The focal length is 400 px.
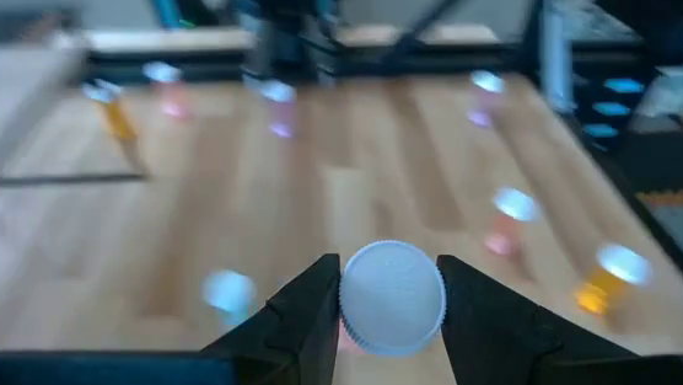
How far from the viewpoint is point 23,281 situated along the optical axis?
35.5cm

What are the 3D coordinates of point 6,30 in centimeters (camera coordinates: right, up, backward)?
(-223.0, 107.9, -276.7)

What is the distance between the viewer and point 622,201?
41.6 cm

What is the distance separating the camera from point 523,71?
613 millimetres

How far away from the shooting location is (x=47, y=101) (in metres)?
0.29

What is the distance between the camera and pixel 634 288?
34.0cm

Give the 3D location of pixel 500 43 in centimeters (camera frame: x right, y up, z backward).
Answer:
(26.0, 24.2, -64.3)

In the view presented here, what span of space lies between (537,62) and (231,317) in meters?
0.56

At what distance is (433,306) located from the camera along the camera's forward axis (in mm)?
88

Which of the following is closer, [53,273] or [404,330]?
[404,330]

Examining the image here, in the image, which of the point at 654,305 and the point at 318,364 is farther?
the point at 654,305

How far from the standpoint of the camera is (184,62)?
2.011ft

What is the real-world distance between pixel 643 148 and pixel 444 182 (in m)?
1.96

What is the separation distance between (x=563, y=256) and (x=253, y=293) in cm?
28.8

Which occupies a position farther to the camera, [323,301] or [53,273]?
[53,273]

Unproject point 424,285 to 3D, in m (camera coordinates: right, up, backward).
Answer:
(0.019, -0.021, -0.090)

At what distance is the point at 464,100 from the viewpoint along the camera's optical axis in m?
0.56

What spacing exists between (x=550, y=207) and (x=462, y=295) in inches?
15.04

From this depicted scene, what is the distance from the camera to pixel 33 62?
32.9cm

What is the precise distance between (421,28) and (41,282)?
0.53m

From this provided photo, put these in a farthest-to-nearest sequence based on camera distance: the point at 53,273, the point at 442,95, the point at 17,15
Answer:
1. the point at 17,15
2. the point at 442,95
3. the point at 53,273

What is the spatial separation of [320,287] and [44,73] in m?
0.34

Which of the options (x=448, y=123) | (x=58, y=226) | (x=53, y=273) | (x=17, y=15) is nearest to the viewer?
(x=53, y=273)
